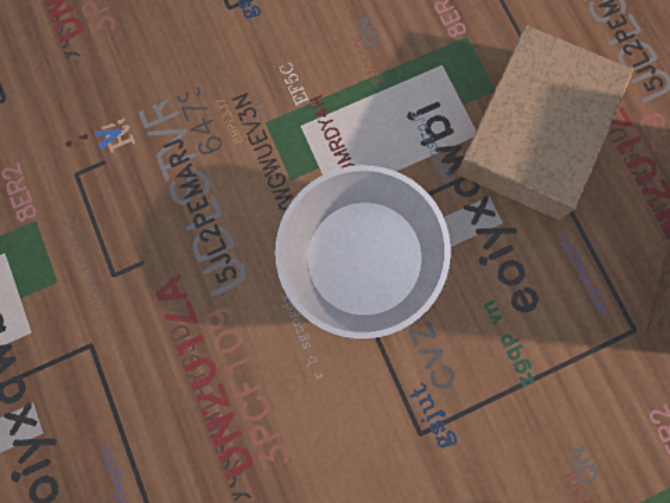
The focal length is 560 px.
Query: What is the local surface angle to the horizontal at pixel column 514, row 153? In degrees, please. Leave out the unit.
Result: 0
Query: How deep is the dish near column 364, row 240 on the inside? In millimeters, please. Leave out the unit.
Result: 29
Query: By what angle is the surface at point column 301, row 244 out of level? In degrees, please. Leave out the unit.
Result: 69
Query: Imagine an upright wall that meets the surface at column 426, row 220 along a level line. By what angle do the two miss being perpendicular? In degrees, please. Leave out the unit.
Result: 73
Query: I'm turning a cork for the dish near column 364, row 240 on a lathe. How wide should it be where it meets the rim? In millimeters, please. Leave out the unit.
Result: 79
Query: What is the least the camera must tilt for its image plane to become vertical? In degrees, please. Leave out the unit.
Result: 80
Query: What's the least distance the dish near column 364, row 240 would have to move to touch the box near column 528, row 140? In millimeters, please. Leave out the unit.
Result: 28
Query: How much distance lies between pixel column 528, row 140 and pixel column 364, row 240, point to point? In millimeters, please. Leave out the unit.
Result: 100
